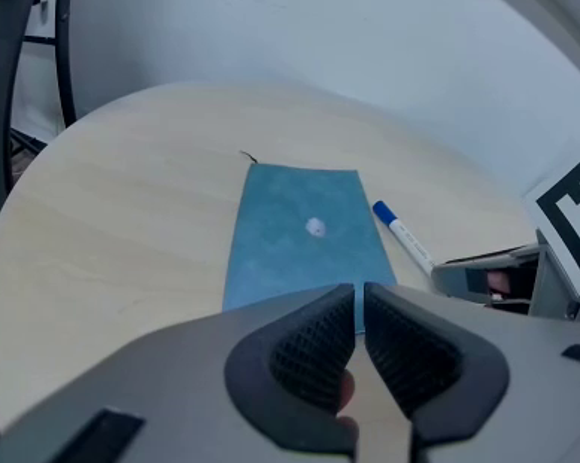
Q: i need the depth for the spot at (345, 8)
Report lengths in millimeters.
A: 482 mm.
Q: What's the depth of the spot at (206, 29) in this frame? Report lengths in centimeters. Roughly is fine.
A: 63 cm.
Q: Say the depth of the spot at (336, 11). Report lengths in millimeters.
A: 496 mm.
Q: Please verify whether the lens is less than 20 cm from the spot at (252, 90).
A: No.
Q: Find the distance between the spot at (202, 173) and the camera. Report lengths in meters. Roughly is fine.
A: 0.28 m.
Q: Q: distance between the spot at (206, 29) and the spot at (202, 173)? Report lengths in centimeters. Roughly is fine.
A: 75 cm.
